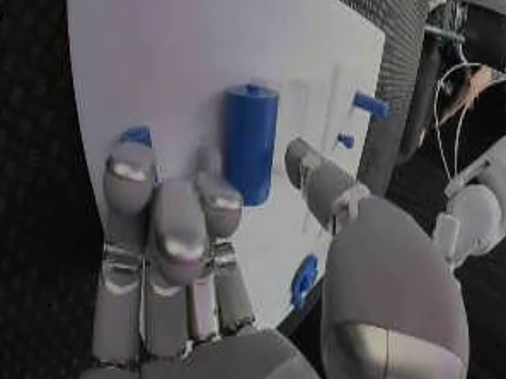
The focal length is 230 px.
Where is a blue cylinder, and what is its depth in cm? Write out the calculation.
Location: (253, 140)
Opposite edges: (223, 143), (274, 148)
Span in the image = √((274 − 223)² + (148 − 143)²) = 51 px
Actual span ≈ 3.1 cm
Depth = focal length × actual span / span in the image = 230 × 3.1 / 51 = 14.0 cm
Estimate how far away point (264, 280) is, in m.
0.272
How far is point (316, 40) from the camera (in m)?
0.182
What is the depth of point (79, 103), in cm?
8.2
